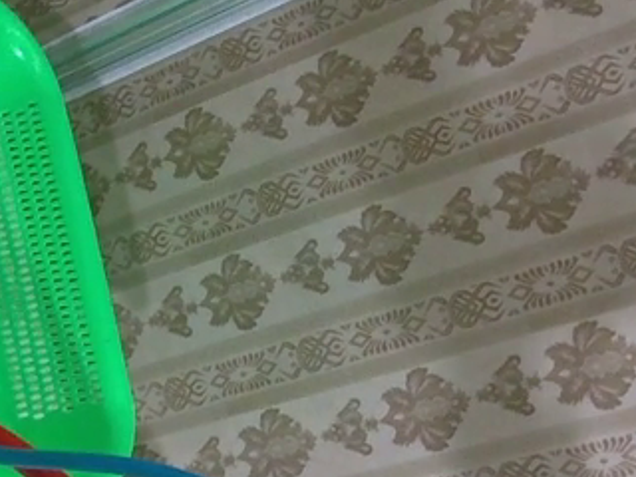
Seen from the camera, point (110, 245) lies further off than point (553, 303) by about 13.6 cm.
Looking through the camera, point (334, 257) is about 66.1 cm away.
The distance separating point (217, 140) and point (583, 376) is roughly 37.4 cm.
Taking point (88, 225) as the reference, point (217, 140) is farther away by 11.2 cm.
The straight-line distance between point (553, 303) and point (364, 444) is 18.9 cm.
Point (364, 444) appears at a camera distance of 63.0 cm.
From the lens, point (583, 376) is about 58.5 cm away.
